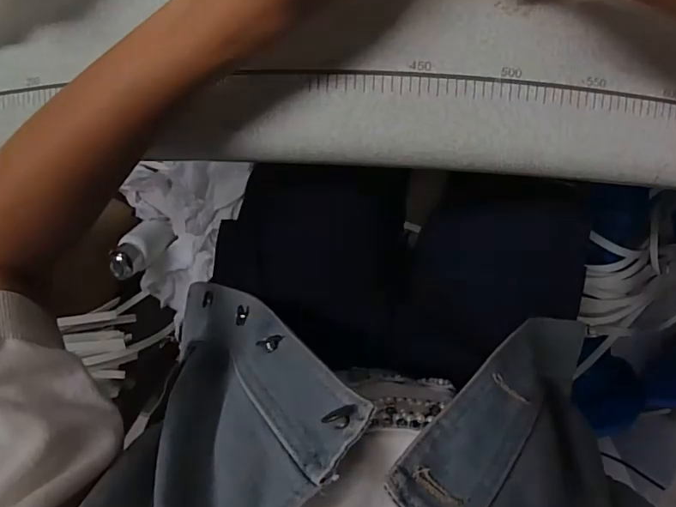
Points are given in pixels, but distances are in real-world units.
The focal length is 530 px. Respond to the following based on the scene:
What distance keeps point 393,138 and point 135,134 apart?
13.9 cm

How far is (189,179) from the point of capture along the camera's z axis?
39.44 inches

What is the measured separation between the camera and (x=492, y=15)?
0.252 metres

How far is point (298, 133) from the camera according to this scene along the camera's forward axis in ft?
0.958

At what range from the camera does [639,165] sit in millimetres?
272

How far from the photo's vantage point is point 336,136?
0.953ft

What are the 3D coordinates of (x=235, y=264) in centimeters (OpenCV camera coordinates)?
(-9.3, 1.0, 47.0)

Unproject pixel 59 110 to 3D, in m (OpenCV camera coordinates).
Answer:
(-0.145, -0.070, 0.235)

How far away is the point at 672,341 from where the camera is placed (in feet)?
2.938

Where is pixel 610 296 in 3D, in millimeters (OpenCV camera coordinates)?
(448, 73, 788)

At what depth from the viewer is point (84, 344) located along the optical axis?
80.2 centimetres

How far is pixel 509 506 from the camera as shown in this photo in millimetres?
216

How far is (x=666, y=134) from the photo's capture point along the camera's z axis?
10.28 inches
